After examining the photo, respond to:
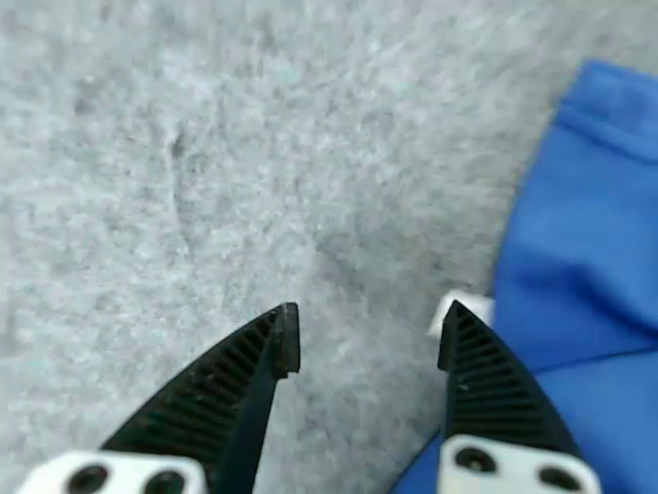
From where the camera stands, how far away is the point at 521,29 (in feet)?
0.411

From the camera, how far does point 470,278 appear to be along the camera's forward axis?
0.149 meters

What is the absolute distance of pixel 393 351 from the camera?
6.16 inches

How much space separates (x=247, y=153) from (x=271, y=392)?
2.53 inches

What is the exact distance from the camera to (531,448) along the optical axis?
0.256ft

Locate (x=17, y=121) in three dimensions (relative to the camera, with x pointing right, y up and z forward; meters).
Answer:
(-0.078, 0.031, 0.122)

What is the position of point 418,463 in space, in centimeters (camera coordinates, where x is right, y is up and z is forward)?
(3.7, -8.1, 17.0)

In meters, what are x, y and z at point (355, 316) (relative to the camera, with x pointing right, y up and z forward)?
(0.013, -0.024, 0.151)

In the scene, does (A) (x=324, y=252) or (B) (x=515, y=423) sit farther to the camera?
(A) (x=324, y=252)

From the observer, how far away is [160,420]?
0.088 metres

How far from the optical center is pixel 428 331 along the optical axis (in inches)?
6.10

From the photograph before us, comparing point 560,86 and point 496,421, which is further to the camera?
point 560,86

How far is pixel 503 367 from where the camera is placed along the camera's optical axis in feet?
0.325

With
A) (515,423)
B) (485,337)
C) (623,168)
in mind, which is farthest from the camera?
(623,168)

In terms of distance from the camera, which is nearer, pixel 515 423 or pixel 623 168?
pixel 515 423

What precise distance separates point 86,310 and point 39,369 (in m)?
0.027

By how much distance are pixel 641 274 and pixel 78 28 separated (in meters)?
0.179

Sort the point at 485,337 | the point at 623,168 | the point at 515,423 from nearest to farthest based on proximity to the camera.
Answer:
the point at 515,423, the point at 485,337, the point at 623,168

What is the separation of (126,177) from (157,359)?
0.059m

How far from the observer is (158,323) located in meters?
0.146

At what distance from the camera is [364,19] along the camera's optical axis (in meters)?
0.122

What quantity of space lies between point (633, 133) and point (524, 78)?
39 millimetres
